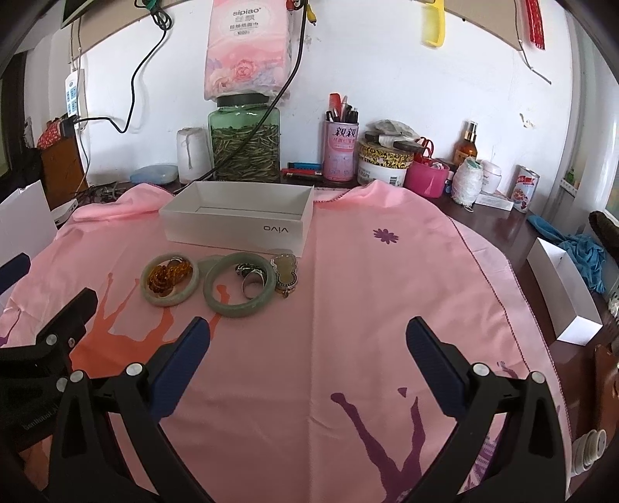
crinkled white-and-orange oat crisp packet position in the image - not in this picture
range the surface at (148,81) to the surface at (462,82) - 69.8 cm
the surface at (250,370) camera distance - 15.8 cm
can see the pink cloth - yes
